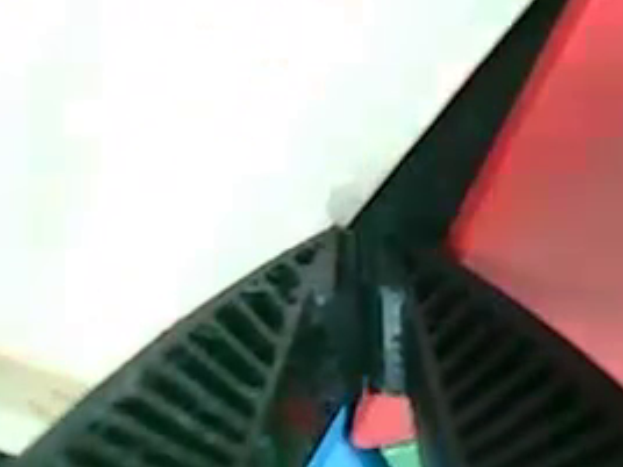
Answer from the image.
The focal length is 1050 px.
**For this image, is the camera closer to the spot at x=156, y=314 or not, when compared with the spot at x=424, y=303? Write 1 for yes and 0 for no.**
0

**At what distance from the camera does the spot at x=296, y=351 appear in cm? Answer in a sentence.**
The photo places the spot at x=296, y=351 at a depth of 10.9 cm.

**Quick one: depth of the spot at x=308, y=398 in cm? Answer in a sentence.**
The range from the camera to the spot at x=308, y=398 is 11.3 cm.

**What's the camera depth reading for the spot at x=8, y=166 in cm? Answer in a sentence.**
The estimated depth of the spot at x=8, y=166 from the camera is 12.6 cm.

**What's the distance between the spot at x=424, y=303 and the spot at x=156, y=314 in cm? Answer in a sentence.**
The straight-line distance between the spot at x=424, y=303 and the spot at x=156, y=314 is 4.0 cm.

**Please report the distance between the lens and the spot at x=607, y=49. Answer in cm. Answer in a sentence.**
The range from the camera to the spot at x=607, y=49 is 9.8 cm.

